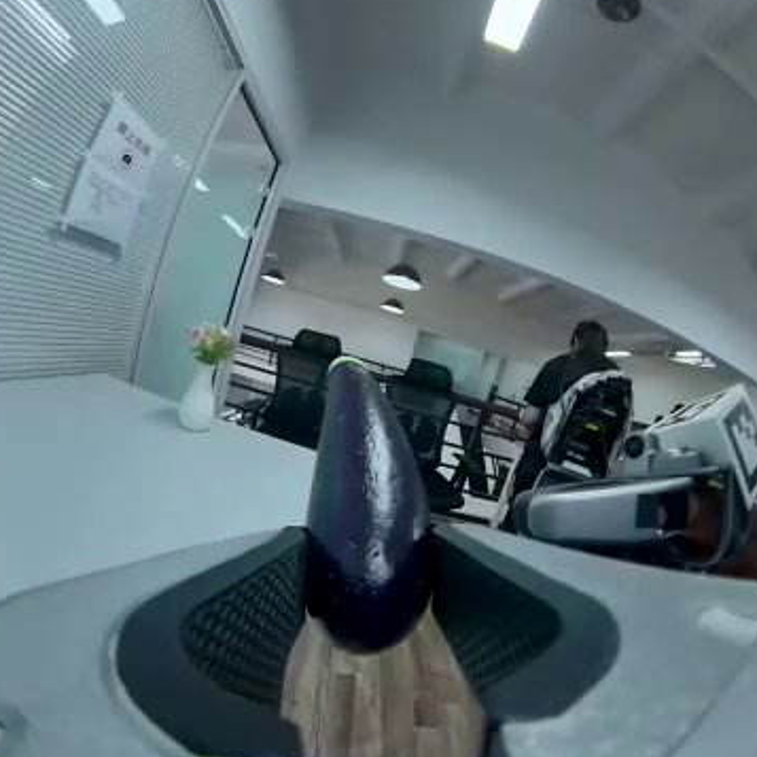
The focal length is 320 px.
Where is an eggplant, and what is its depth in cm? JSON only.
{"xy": [365, 512], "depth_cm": 9.6}
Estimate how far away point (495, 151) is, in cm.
251.4
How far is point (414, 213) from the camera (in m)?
2.518
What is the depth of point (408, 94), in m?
2.440
